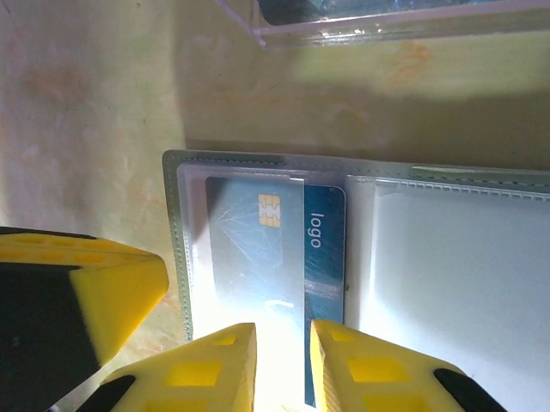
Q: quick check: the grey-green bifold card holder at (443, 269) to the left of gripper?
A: No.
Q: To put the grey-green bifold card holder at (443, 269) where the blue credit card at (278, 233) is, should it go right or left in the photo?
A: Left.
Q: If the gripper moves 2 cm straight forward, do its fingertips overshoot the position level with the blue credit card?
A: No.
